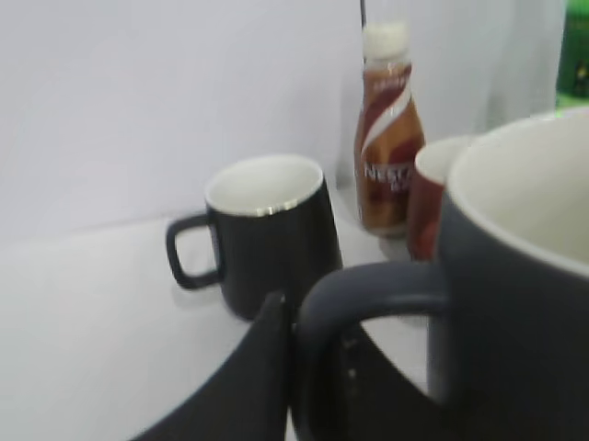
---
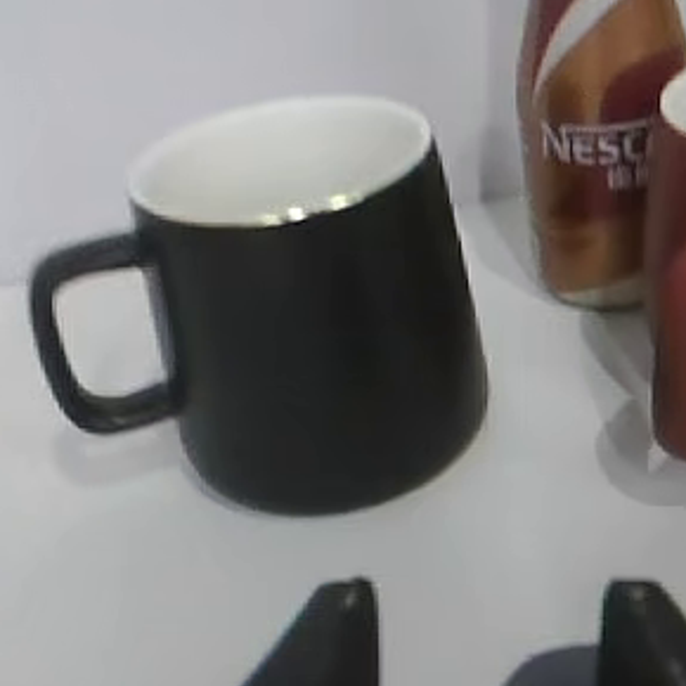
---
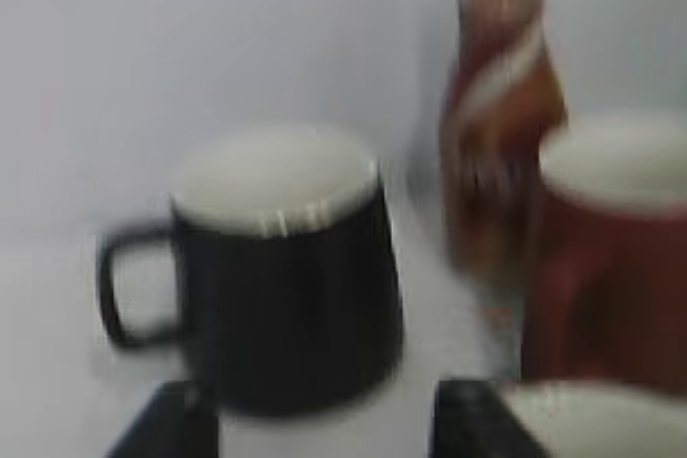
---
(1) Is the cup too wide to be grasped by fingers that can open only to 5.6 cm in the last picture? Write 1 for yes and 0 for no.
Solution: 1
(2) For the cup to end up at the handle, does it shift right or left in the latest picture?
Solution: Left
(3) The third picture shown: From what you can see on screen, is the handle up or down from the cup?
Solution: Up
